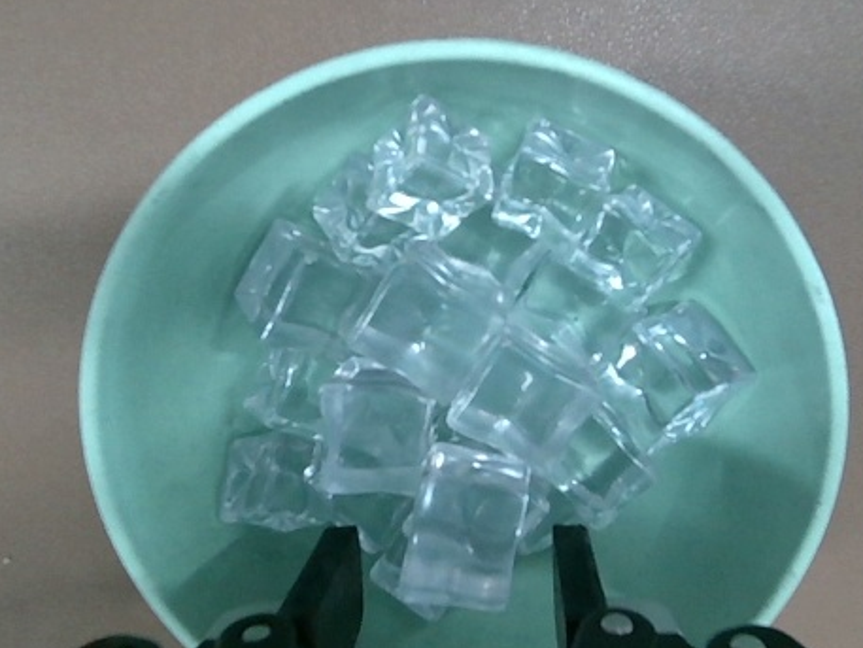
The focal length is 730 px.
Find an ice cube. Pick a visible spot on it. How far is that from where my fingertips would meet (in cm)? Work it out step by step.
Where the fingertips would meet: pixel (454, 563), depth ≈ 16.4 cm
Ice cube: pixel (433, 176), depth ≈ 13.9 cm
Ahead = object depth − fingertip depth = 13.9 − 16.4 = -2.5 cm
Right of the fingertips ≈ -0.2 cm
Down from the fingertips ≈ -8.3 cm
Straight-line distance = √(ahead² + right² + down²) = √((-2.5)² + (-0.2)² + (-8.3)²) = 8.7 cm
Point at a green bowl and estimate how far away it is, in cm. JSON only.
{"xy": [714, 548], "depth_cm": 14.4}
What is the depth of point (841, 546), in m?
0.19
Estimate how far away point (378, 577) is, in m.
0.16
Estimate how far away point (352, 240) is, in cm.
14.7
